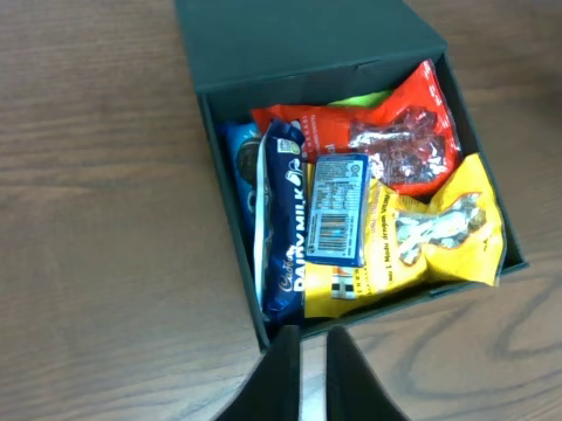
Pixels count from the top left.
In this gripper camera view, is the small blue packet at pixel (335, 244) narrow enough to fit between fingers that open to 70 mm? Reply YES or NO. YES
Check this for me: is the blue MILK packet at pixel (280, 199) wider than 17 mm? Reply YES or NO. YES
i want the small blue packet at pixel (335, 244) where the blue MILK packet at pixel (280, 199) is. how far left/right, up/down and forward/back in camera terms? left 38 mm; up 31 mm; forward 20 mm
